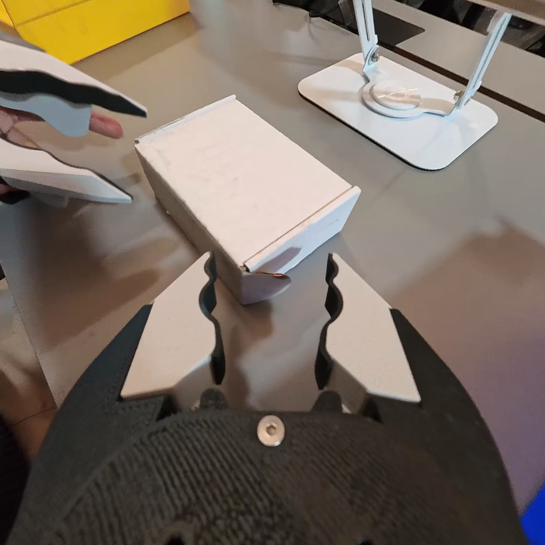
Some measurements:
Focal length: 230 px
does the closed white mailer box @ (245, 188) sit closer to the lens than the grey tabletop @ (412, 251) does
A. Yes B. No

A. Yes

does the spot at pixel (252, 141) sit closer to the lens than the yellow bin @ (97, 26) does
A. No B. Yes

B. Yes

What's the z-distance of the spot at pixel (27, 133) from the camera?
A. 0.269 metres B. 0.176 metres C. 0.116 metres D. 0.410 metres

A. 0.269 metres

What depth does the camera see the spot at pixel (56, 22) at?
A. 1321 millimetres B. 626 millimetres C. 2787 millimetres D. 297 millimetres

D. 297 millimetres

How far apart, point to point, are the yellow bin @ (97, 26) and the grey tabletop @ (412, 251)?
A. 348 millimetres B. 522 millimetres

B. 522 millimetres

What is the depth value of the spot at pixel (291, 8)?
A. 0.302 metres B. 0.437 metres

B. 0.437 metres

